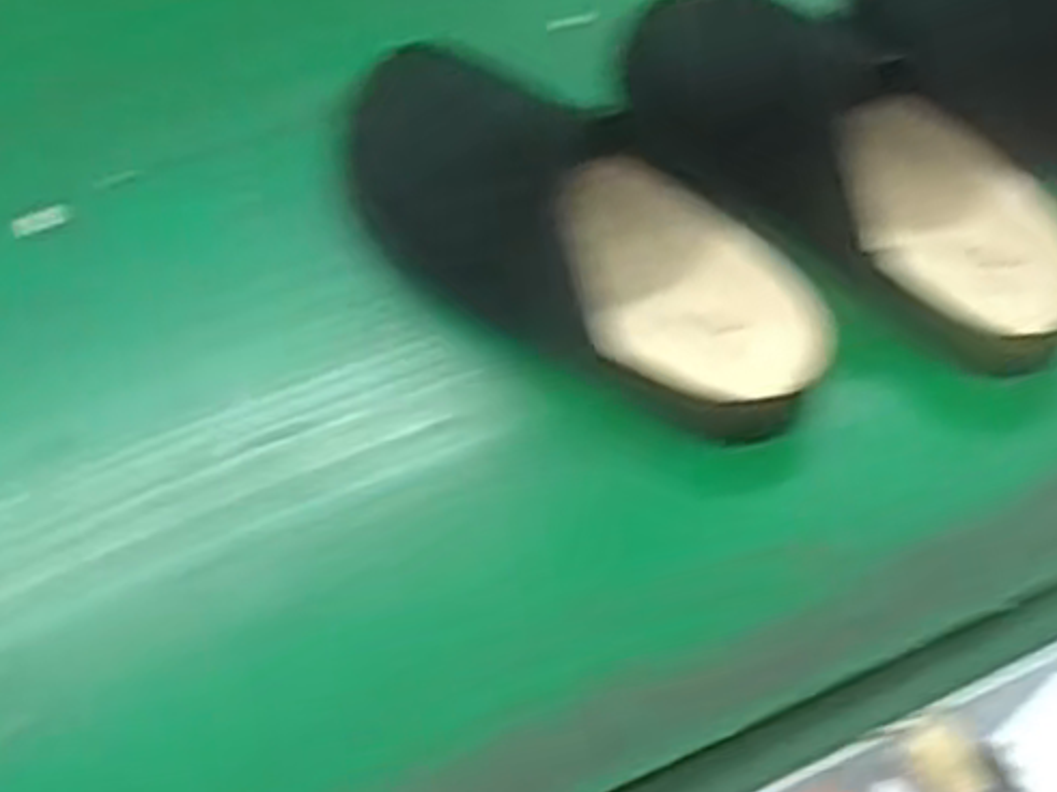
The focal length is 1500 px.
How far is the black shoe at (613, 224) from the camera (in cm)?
70.4
